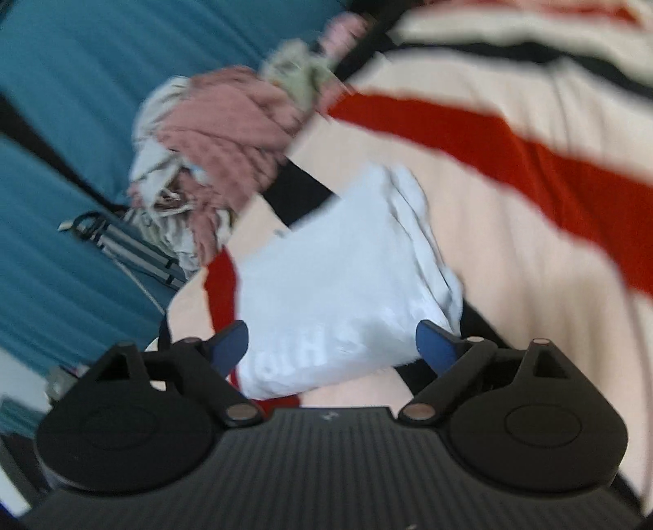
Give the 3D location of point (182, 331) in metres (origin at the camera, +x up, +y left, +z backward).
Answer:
(-0.145, 0.278, -0.501)

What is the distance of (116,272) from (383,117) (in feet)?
5.23

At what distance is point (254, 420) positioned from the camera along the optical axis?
5.6 centimetres

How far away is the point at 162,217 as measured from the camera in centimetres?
105.3

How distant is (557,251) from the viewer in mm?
196

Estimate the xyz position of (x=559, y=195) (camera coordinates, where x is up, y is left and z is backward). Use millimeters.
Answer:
(52, -202, -210)

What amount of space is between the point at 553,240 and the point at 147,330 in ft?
6.29

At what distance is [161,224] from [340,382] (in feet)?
3.58

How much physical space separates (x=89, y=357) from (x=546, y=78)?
2.31 m

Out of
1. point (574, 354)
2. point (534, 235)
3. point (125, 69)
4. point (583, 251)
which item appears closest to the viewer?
point (574, 354)

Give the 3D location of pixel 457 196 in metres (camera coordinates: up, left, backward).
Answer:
(0.059, -0.128, -0.286)

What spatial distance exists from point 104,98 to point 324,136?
1.33 m

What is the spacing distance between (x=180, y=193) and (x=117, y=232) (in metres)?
0.51

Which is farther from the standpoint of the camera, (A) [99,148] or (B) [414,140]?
(A) [99,148]

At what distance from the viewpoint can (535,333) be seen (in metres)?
0.18

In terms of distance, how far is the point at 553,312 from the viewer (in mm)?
180

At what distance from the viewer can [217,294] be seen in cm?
49.6

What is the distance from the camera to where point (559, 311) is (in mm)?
177

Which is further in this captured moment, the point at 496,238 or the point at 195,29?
the point at 195,29

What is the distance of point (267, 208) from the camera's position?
1.733 feet

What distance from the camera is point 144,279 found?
51.87 inches

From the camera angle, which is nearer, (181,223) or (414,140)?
(414,140)

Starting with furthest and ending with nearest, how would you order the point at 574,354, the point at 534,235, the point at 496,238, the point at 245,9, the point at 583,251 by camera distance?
1. the point at 245,9
2. the point at 496,238
3. the point at 534,235
4. the point at 583,251
5. the point at 574,354
